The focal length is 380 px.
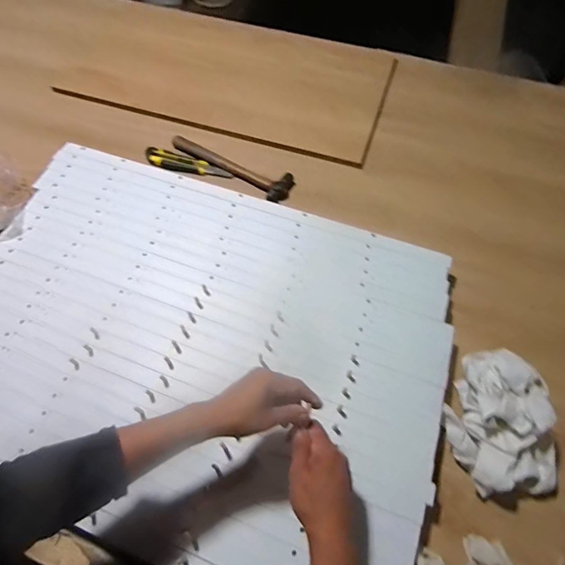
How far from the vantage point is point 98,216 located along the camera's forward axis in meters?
0.695

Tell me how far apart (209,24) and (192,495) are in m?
1.086

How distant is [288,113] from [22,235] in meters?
0.606

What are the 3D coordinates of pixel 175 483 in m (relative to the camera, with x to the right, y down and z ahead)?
(-0.139, 0.260, 0.494)

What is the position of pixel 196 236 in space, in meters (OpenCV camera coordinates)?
(-0.154, -0.082, 0.676)

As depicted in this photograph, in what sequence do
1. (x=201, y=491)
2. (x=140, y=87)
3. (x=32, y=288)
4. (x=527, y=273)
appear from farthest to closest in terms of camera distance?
(x=140, y=87)
(x=527, y=273)
(x=32, y=288)
(x=201, y=491)

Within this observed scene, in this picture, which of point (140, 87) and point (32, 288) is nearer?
point (32, 288)

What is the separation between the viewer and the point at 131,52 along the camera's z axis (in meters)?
0.992

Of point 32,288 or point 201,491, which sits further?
point 32,288

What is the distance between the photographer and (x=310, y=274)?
0.649 m

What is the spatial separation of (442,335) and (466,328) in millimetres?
94

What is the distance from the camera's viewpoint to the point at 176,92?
0.902 m

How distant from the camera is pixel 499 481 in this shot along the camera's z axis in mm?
510

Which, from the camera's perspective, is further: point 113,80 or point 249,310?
point 113,80

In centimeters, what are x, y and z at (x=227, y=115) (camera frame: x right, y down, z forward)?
(-12.8, -38.6, 87.8)

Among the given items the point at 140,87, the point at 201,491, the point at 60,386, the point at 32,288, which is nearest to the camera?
the point at 201,491

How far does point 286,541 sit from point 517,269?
0.582 m

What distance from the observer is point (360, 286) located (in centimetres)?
63.4

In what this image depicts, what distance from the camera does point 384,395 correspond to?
1.819 feet

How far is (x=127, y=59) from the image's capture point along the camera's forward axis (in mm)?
983

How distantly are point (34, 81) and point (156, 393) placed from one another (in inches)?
35.93

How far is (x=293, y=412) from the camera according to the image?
43.3 cm

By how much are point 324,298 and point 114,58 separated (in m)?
0.882
